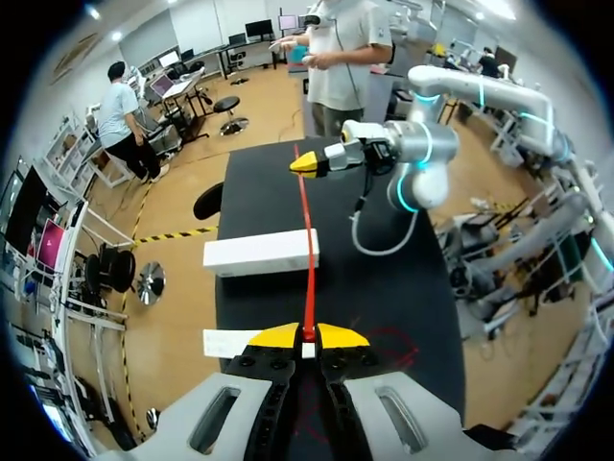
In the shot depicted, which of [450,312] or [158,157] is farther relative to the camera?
[158,157]

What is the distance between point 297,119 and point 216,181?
1.204m

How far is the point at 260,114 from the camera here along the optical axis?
7.238 ft

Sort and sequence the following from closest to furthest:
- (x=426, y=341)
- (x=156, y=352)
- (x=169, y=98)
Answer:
(x=426, y=341) < (x=156, y=352) < (x=169, y=98)

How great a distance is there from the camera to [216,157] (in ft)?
6.181

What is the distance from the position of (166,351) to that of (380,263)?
162.0 cm

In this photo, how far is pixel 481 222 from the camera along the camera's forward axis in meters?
0.909

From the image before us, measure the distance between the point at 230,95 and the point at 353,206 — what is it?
3329 mm

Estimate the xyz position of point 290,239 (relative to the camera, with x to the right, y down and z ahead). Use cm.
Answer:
(-4.9, 0.4, 46.0)

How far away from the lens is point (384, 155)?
32.8 centimetres

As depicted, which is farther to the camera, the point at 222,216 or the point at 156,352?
the point at 156,352

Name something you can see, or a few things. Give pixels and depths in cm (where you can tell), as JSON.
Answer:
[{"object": "white box", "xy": [261, 254], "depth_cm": 44.6}, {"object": "red strap", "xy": [310, 288]}]

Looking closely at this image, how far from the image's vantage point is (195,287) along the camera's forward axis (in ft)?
4.297

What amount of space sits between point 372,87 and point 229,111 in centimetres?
150.1

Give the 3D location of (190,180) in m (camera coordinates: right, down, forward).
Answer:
(-1.247, -0.592, 1.765)

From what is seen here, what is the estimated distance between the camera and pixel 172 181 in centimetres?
178.2

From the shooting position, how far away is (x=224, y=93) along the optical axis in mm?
2638

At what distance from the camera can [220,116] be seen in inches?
89.39
